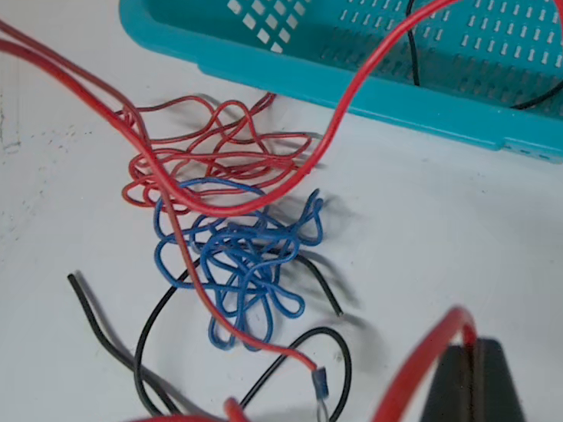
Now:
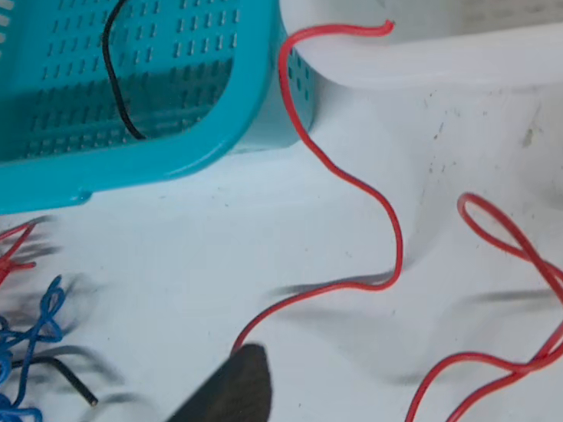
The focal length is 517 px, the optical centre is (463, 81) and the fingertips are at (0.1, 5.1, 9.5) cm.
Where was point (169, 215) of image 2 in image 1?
[426, 177]
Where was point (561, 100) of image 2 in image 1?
out of view
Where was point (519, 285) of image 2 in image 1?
out of view
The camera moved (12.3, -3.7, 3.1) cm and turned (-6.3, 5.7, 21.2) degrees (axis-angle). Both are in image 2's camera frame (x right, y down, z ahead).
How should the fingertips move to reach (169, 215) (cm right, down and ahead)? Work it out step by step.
In image 1: (426, 177)
Lens distortion: small
Without the rotation = (426, 177) rotated by (6.3, -5.7, -21.2) degrees = (403, 137)
Parallax in x = 403 - 169 = 234 px
Pixels from centre = 403 - 463 = -60 px
Depth = (focal length × move right - pixels from centre × move ahead) / parallax = (517 × 12.3 - (-60) × 3.1) / 234 = (6359.1 - (-186)) / 234 = 6545.1 / 234 = 28.0 cm
Right of the camera ≈ -16.0 cm
Down from the camera ≈ 6.8 cm
From the fingertips = (right, down, depth) - fingertips = (-16.0, 6.8, 28.0) - (0.1, 5.1, 9.5) = (-16.1, 1.7, 18.5) cm
Between the fingers? no
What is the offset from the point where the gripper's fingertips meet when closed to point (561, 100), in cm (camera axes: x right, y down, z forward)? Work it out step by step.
In image 1: out of view, so can't triangulate
Depth by eye ≈ 26.3 cm
Right of the camera = (x - centre x) × depth / focal length = (561 - 463) × 26.3 / 517 = 5.0 cm
Down from the camera = (y - centre y) × depth / focal length = (100 - 81) × 26.3 / 517 = 1.0 cm
From the fingertips = (right, down, depth) - fingertips = (5.0, 1.0, 26.3) - (0.1, 5.1, 9.5) = (4.9, -4.1, 16.8) cm
Between the fingers? no
